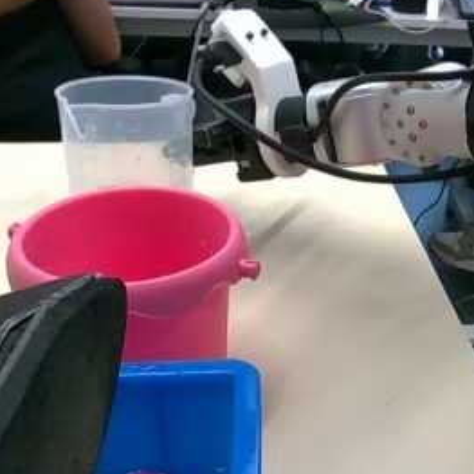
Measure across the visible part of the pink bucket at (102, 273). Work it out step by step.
Real size ≈ 11.3 cm
Edges: (8, 273), (258, 273)
Size in the image = 258 − 8 = 250 px
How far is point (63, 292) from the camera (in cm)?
8.1
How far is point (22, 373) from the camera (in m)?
0.07
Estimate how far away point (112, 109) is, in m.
0.46
